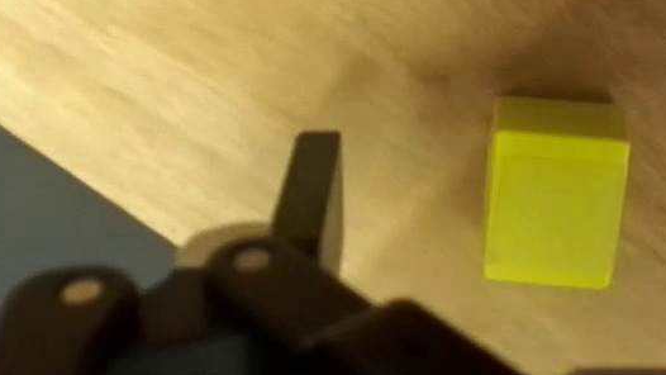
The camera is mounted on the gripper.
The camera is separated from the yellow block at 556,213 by 19.2 cm.
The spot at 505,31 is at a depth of 19.6 cm.
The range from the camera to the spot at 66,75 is 22.2 cm.
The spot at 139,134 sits 22.6 cm from the camera.
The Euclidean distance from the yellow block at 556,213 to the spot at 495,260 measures 1.7 cm.
